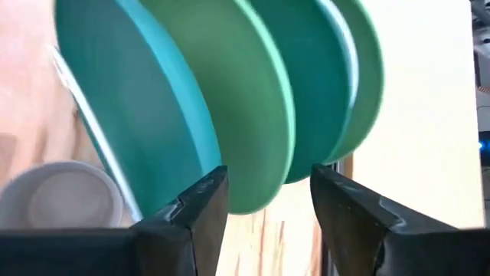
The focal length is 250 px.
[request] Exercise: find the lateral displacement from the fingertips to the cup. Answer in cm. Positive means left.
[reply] +19.7
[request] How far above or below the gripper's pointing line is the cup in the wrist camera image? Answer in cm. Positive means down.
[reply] +8.6
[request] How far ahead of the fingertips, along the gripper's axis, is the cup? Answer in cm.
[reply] 10.9
